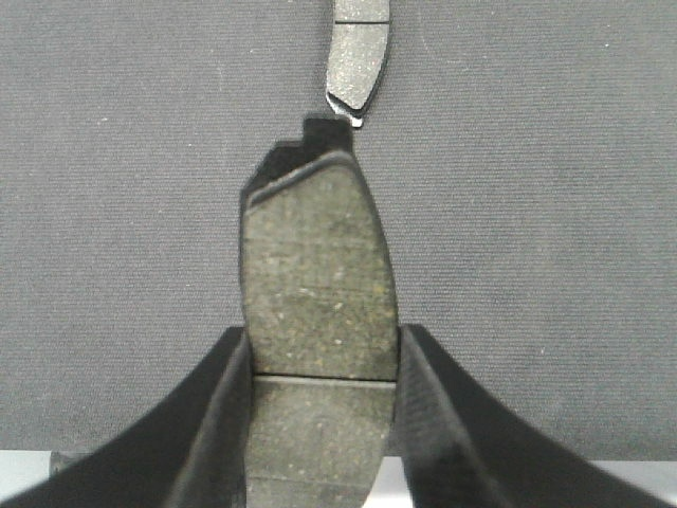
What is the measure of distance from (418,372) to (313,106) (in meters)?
0.24

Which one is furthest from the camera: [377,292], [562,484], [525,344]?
[525,344]

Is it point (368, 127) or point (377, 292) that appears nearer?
point (377, 292)

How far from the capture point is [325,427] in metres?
0.12

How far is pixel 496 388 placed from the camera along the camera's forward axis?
11.70 inches

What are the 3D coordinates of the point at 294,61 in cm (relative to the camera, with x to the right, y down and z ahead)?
(-2.0, -10.4, 32.4)

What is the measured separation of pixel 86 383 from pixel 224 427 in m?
0.26

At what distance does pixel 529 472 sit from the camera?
6.6cm

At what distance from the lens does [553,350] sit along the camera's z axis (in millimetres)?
297

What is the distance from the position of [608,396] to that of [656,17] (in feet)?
0.74

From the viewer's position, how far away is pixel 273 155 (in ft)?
0.36

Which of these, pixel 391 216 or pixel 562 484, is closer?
pixel 562 484

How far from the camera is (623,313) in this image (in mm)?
297

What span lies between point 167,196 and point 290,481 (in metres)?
0.23

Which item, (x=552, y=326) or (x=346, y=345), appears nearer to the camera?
(x=346, y=345)

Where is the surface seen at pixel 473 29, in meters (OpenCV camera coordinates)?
(0.088, -0.123, 0.320)

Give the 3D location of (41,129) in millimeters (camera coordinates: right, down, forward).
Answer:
(-178, -63, 328)

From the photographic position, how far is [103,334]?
31.2cm

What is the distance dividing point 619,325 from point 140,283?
27.7 centimetres

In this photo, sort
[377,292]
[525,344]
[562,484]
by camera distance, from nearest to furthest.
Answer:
[562,484] < [377,292] < [525,344]

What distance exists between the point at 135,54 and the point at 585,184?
283 millimetres

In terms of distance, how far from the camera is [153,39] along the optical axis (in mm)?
330

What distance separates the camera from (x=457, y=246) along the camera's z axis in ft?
1.00
